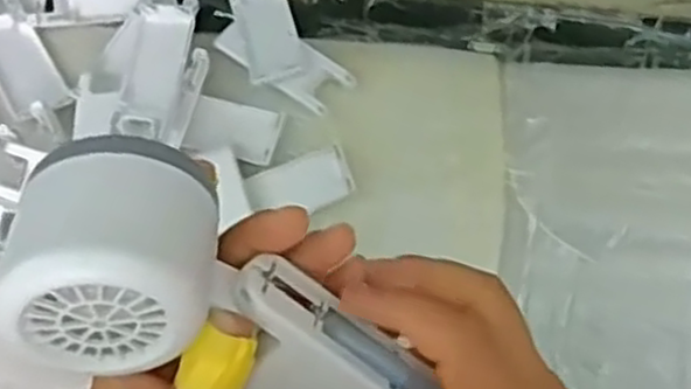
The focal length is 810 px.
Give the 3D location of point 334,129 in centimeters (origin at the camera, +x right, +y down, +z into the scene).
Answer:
(-0.6, -4.6, 57.5)

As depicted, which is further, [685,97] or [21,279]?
[685,97]

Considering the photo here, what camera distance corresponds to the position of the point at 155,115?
576 mm

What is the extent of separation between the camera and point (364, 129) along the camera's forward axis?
0.572 meters

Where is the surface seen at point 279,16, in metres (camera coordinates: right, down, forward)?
(-0.045, -0.128, 0.592)

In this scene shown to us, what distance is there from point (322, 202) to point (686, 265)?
254 mm

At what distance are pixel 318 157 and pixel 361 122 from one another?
0.039 metres

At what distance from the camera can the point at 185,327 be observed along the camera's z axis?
0.265 meters

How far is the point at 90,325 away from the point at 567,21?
428mm

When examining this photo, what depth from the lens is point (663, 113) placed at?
53.8 centimetres

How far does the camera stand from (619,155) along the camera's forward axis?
1.777 feet

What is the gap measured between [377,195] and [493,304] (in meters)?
0.265

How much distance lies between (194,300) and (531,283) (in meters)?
0.330

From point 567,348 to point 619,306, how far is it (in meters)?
0.045

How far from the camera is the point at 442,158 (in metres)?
0.562

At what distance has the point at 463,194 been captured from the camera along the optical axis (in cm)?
55.7

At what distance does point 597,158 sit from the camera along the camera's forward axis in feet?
1.789

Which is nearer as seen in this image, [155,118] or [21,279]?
[21,279]

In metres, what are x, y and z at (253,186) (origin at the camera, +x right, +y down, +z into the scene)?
(-0.059, -0.006, 0.574)

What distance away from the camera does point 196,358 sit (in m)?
0.276
